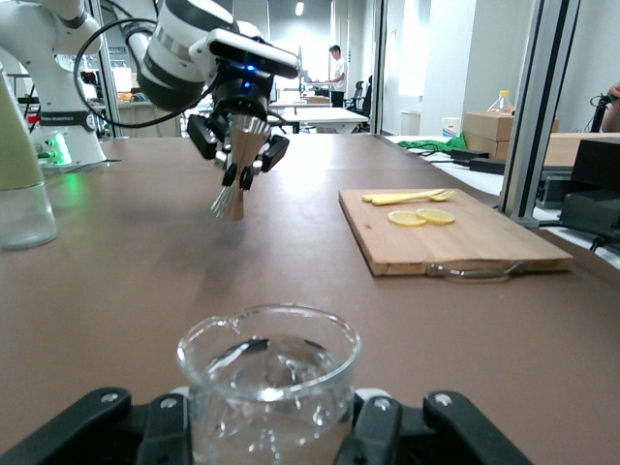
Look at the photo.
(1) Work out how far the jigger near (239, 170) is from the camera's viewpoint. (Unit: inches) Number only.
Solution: 16.6
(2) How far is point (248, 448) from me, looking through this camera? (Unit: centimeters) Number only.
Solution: 9.9
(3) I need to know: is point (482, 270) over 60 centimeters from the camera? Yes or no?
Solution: No
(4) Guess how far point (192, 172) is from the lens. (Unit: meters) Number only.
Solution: 0.965
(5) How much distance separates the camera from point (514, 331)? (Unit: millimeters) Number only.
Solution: 331
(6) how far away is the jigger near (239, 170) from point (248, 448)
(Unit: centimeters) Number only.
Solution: 35.4
